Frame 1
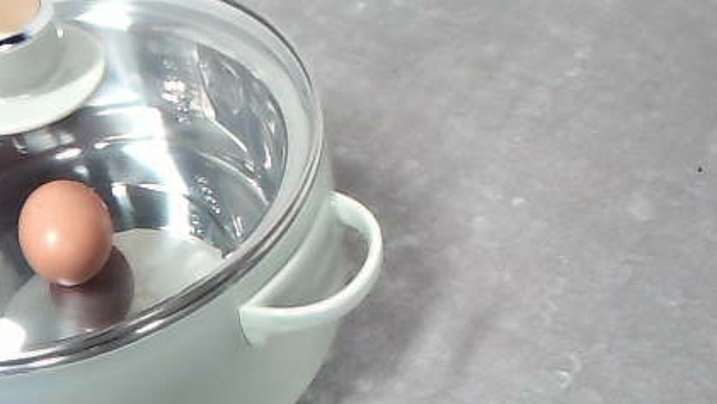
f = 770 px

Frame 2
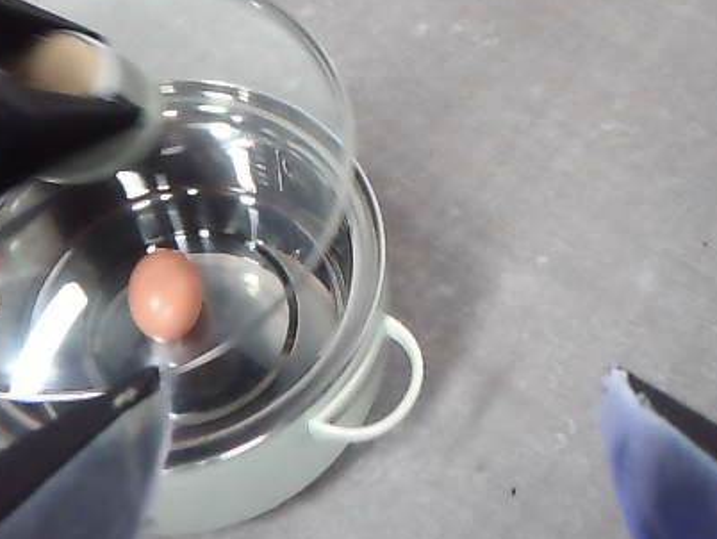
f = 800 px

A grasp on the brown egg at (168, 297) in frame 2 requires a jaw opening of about 4 cm.
